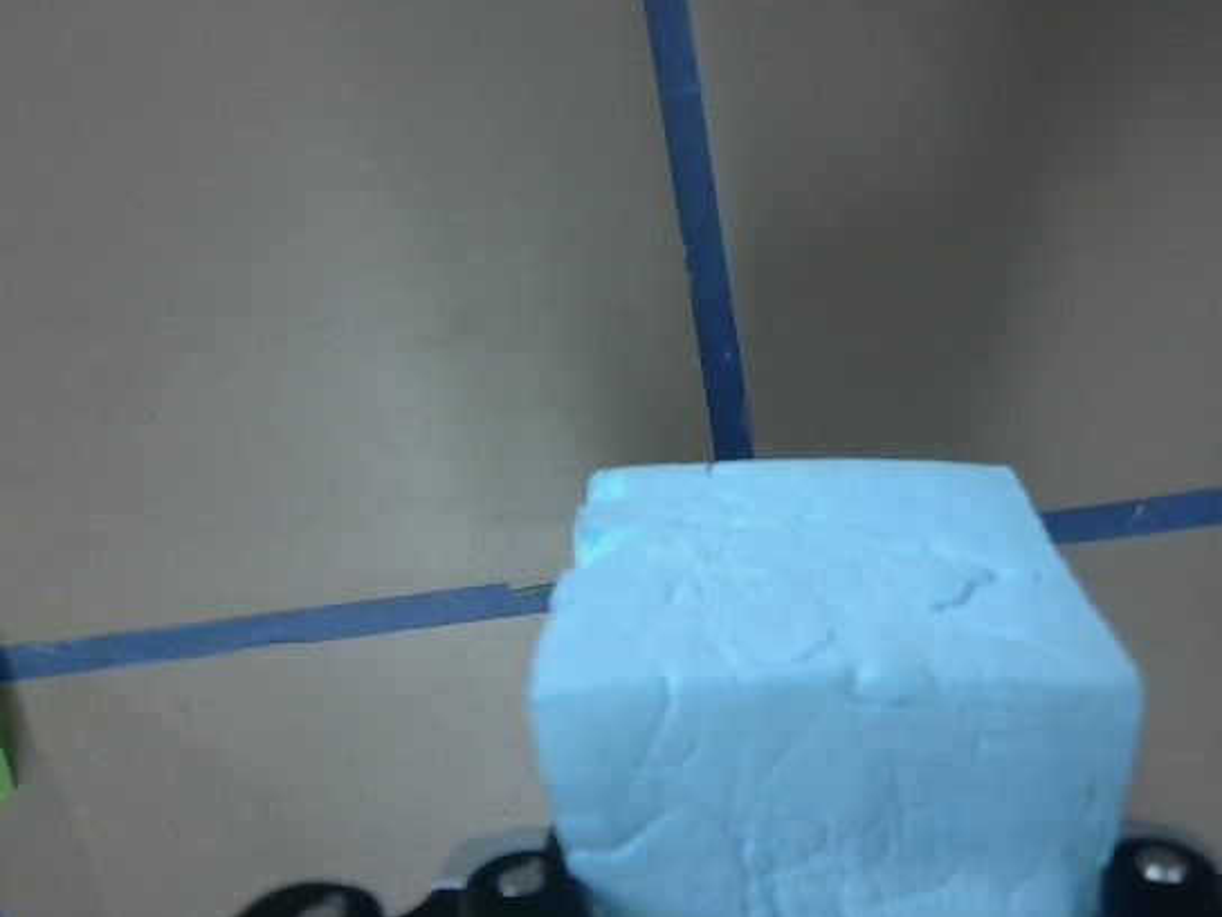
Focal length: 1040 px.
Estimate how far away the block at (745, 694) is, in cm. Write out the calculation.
True size: about 6.2 cm
Edges: (531, 694), (1140, 694)
Size in the image = 1140 - 531 = 609 px
Distance from the camera = focal length * true size / size in the image = 1040 * 6.2 / 609 = 10.6 cm
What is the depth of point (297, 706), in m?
0.284
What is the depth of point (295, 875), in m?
0.298
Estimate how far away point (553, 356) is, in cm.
25.8
